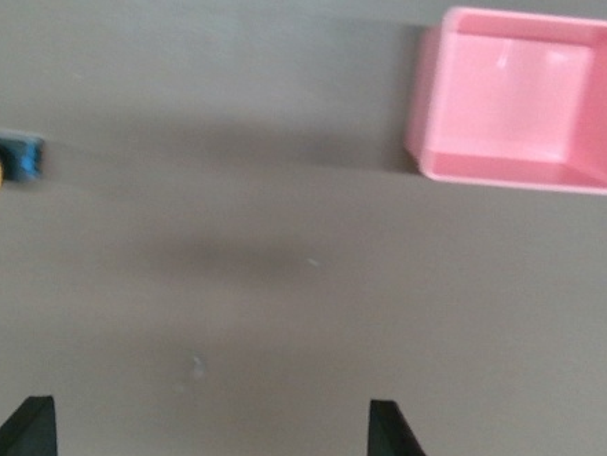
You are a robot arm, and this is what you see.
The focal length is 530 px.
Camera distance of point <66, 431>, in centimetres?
47.4 centimetres
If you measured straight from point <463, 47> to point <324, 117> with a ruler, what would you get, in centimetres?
11.5 centimetres
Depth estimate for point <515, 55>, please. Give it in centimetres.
41.6 centimetres
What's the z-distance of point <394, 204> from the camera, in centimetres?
44.4 centimetres
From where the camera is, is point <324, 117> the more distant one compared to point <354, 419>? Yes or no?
no
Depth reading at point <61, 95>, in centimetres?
39.0 centimetres
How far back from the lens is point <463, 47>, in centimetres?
40.9 centimetres
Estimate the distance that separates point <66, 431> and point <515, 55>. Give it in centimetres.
49.8 centimetres
